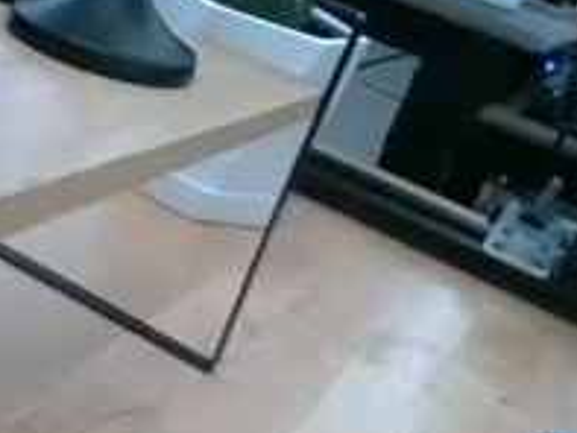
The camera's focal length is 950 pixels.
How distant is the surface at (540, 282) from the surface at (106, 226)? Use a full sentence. A straight line from the surface at (106, 226) to the surface at (540, 282) would be 13.6 in long.
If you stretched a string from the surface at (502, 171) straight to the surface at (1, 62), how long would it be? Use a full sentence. The 3D distance between the surface at (502, 171) and the surface at (1, 62) comes to 34.9 in.
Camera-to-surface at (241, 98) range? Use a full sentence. The surface at (241, 98) sits 13.7 in from the camera.
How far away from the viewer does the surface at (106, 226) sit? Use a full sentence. The image puts the surface at (106, 226) at a depth of 22.5 in.
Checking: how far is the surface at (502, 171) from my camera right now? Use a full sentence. The depth of the surface at (502, 171) is 43.8 in.
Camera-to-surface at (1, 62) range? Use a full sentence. By my estimate, the surface at (1, 62) is 11.1 in from the camera.
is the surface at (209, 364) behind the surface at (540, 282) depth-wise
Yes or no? No.
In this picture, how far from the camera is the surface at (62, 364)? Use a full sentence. Relative to the camera, the surface at (62, 364) sits at a depth of 16.4 in.
